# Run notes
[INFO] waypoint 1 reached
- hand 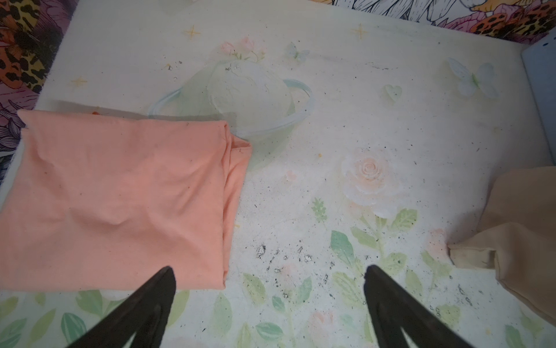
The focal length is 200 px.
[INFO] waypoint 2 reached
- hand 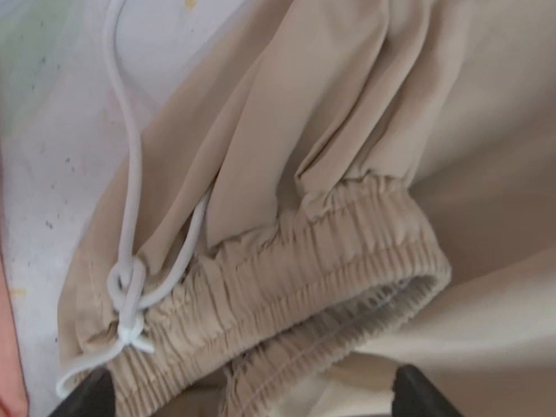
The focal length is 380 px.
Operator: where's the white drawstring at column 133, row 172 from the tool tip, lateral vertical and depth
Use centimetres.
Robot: 5.5 left, 1.2 up, 9.5 forward
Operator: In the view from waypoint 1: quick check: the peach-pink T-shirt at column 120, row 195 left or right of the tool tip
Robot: left
